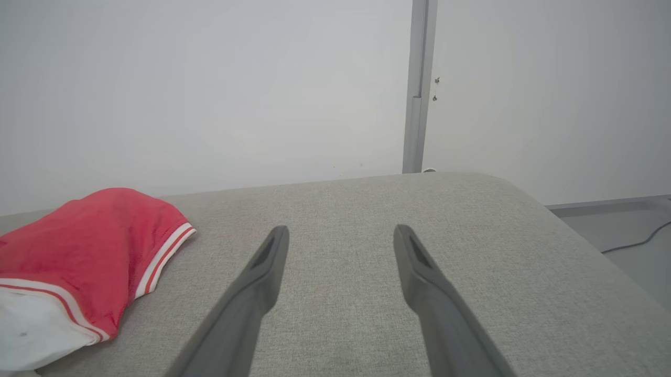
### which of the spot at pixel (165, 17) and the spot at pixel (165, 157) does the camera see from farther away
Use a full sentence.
In terms of distance to the camera, between the spot at pixel (165, 17) and the spot at pixel (165, 157) the larger belongs to the spot at pixel (165, 157).

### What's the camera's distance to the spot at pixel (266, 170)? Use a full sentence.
The z-distance from the camera to the spot at pixel (266, 170) is 0.607 m.

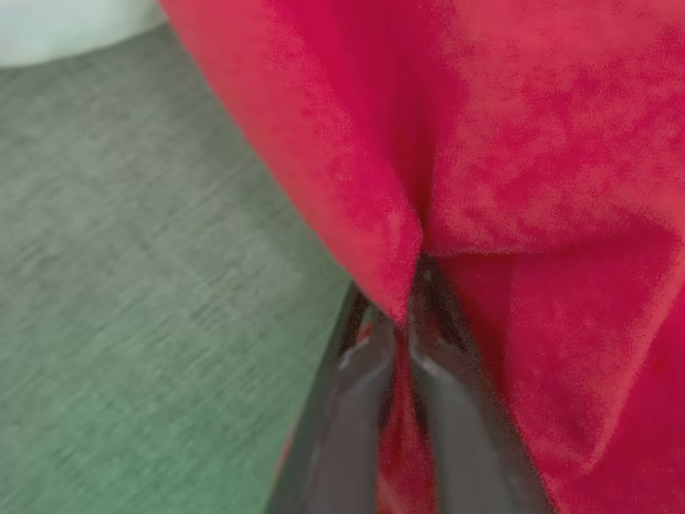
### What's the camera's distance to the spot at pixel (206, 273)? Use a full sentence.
The z-distance from the camera to the spot at pixel (206, 273) is 0.104 m.

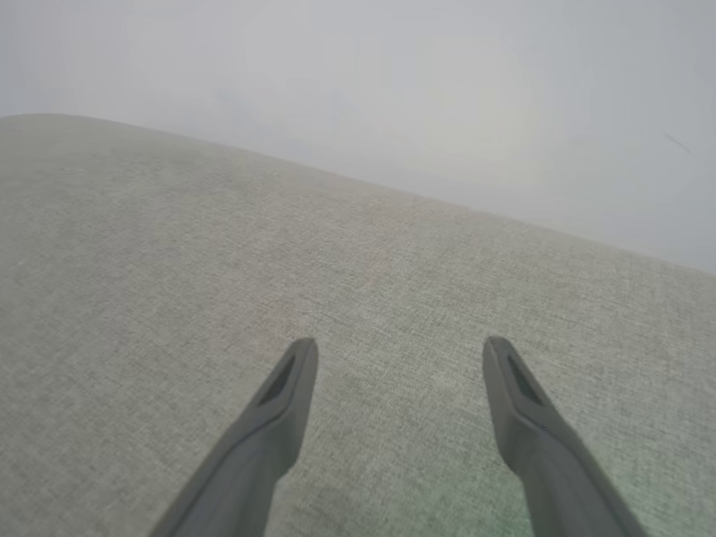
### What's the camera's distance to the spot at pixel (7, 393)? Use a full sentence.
The z-distance from the camera to the spot at pixel (7, 393) is 0.166 m.

